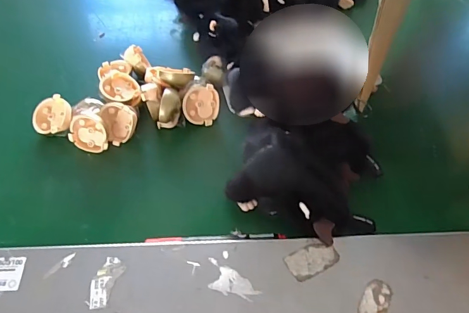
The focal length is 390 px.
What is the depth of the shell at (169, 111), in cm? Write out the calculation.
Opposite edges: (172, 88), (166, 128)
Real size ≈ 5.2 cm
Apparent size = √((172 − 166)² + (128 − 88)²) = 40 px
Distance from the camera = focal length × real size ÷ apparent size = 390 × 5.2 ÷ 40 = 50.7 cm
